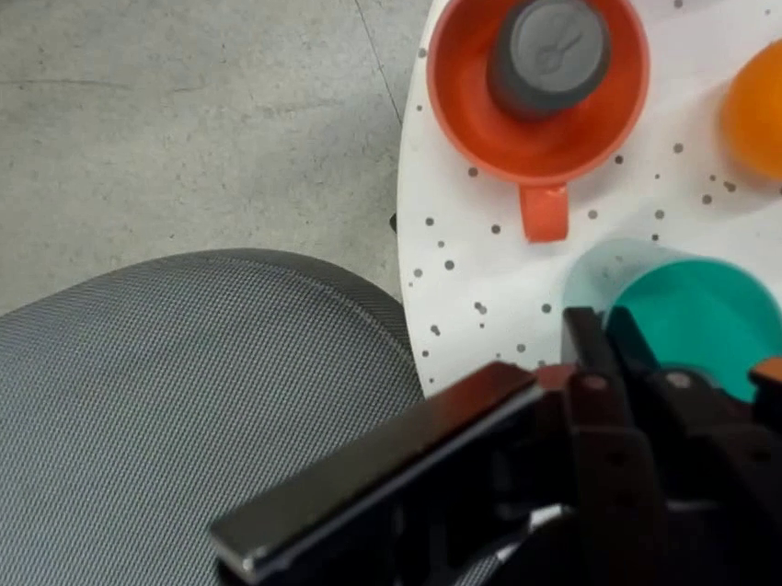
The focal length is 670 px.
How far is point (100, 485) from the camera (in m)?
0.33
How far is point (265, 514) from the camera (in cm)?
8.6
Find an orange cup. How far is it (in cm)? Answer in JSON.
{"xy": [542, 152], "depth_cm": 20.7}
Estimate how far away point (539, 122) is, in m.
0.21
